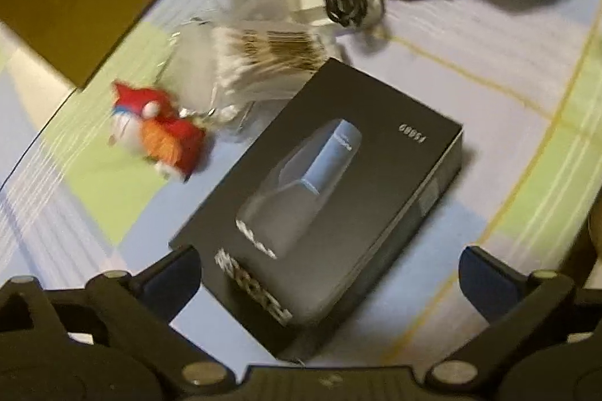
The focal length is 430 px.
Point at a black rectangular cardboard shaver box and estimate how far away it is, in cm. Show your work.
Position in the image: (325, 198)
Endpoints: (230, 312), (411, 98)
Span in the image = sqrt((411 - 230)^2 + (312 - 98)^2) = 280 px
Real span: about 12.1 cm
Depth = focal length * real span / span in the image = 430 * 12.1 / 280 = 18.6 cm
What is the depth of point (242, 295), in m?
0.167
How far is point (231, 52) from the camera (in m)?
0.221
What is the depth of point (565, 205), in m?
0.189
